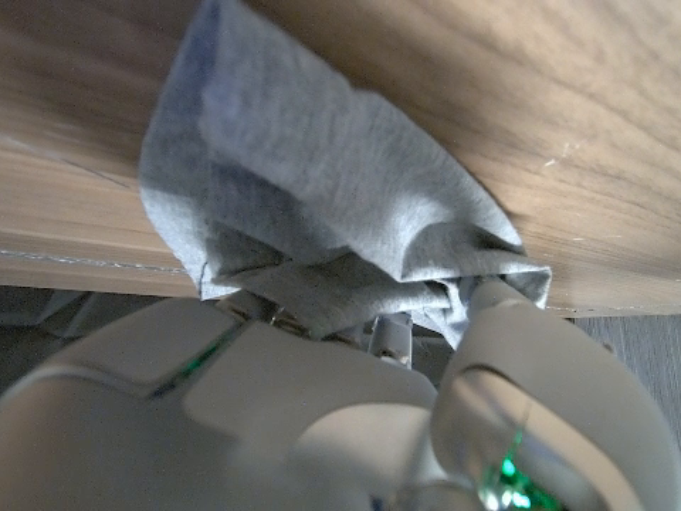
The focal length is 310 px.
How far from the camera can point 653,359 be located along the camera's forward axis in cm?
148.1

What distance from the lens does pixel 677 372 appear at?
4.585 ft

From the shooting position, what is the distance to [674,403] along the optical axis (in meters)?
1.39

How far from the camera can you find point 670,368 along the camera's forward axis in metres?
1.42
